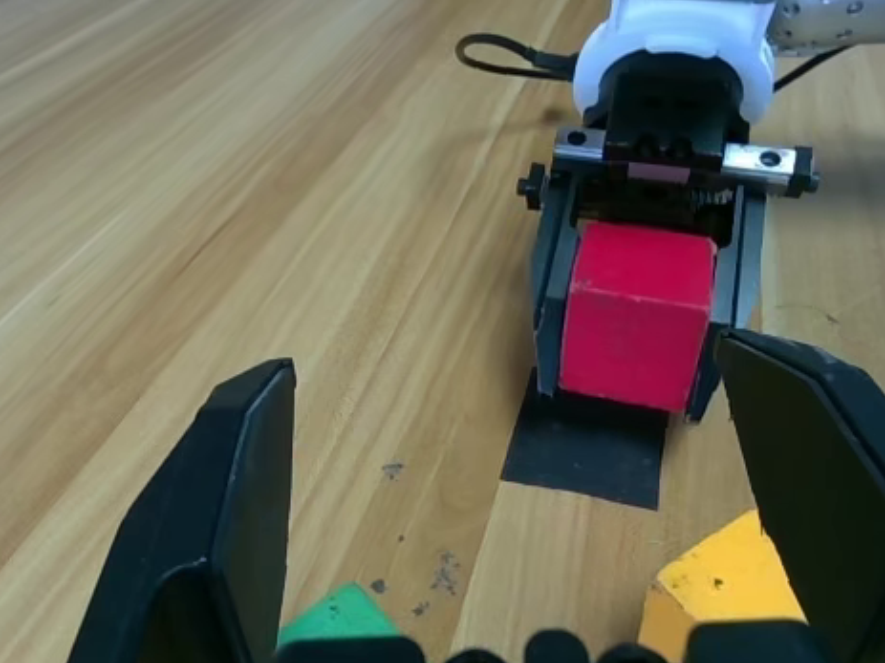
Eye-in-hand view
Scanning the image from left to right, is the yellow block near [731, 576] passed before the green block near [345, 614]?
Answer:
no
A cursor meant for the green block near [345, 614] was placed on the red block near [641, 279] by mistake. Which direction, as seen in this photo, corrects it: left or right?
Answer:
left
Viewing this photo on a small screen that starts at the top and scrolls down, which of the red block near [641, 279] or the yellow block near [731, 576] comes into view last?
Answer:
the yellow block
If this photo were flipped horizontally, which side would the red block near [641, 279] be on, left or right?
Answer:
left
